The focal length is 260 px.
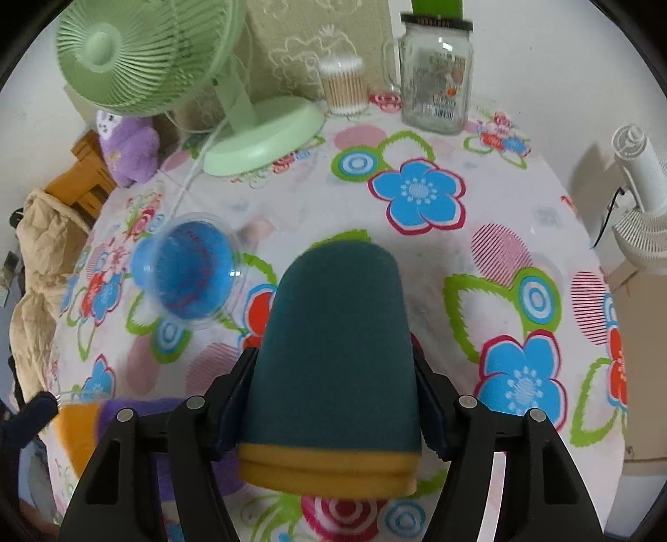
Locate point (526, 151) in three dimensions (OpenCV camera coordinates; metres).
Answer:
(0.231, -0.158, 0.206)

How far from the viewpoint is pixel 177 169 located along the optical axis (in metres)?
0.31

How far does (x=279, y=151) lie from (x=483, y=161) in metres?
0.22

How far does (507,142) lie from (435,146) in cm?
10.5

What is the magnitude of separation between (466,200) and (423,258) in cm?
7.5

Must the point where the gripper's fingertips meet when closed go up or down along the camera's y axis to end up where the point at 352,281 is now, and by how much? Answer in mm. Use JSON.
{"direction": "up", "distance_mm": 38}

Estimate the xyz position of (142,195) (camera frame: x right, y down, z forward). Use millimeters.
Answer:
(-297, -142, 304)

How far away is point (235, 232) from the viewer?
0.21 metres

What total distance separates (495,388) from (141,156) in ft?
1.68

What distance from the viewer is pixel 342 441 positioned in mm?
63

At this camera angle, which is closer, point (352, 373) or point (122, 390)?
point (352, 373)

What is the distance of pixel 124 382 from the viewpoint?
16.8 cm

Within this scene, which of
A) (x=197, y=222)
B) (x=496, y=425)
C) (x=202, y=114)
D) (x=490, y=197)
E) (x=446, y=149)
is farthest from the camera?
(x=202, y=114)

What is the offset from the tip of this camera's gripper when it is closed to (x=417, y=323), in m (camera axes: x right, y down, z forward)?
(0.052, -0.013, 0.022)

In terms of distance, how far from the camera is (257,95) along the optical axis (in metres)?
0.31

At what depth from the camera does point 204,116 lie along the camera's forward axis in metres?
0.34

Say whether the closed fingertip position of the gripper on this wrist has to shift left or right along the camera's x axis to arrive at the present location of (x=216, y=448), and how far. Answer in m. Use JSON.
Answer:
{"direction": "left", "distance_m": 0.036}

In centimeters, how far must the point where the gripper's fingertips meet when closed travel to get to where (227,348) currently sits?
8.3

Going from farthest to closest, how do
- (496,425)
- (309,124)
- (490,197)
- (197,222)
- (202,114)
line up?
1. (202,114)
2. (309,124)
3. (490,197)
4. (197,222)
5. (496,425)

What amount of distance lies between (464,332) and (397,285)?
67 millimetres

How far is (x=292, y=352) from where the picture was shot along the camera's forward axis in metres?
0.09

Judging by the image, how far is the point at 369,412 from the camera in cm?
6.9

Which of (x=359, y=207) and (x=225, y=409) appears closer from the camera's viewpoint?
(x=225, y=409)

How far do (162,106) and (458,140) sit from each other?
0.31 metres

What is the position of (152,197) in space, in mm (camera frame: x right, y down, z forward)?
(-259, -128, 289)

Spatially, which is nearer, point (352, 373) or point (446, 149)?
point (352, 373)

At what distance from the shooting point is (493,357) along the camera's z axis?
131 millimetres
